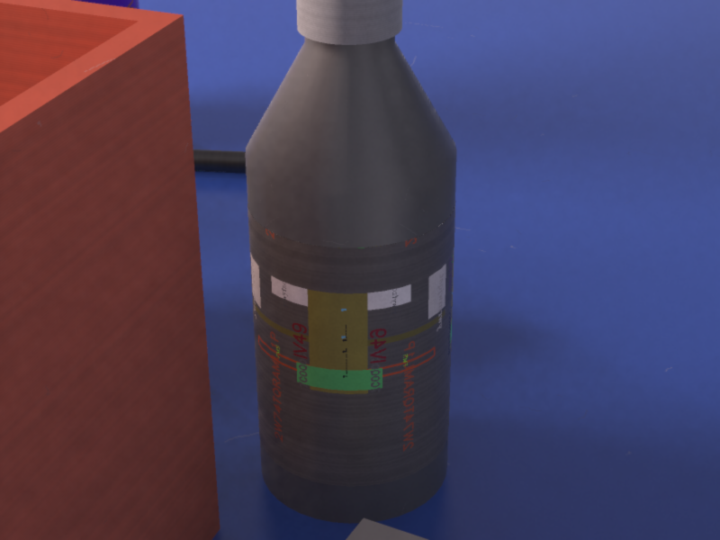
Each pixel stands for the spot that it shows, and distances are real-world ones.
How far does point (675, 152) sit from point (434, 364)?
30.8 cm

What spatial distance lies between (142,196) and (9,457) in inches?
3.00

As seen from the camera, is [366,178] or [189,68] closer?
[366,178]

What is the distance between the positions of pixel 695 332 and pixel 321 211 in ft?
0.698

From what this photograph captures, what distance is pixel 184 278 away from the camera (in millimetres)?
386

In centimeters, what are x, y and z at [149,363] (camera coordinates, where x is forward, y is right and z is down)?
(37.5, -5.7, 2.5)

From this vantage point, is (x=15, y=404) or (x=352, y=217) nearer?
(x=15, y=404)

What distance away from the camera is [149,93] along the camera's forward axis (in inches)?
13.75

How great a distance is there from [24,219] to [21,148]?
1.6cm

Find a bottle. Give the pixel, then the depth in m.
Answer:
(352, 272), 0.398 m

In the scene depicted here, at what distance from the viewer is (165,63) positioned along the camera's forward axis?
354 mm

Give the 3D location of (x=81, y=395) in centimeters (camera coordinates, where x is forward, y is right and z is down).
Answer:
(34.4, -6.9, 3.1)

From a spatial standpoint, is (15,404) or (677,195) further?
(677,195)

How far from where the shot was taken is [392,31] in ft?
1.268

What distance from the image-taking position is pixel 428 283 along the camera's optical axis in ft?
1.349

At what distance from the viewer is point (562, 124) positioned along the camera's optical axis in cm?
72.3

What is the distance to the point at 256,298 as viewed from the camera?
425 millimetres

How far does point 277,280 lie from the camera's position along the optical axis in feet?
1.343
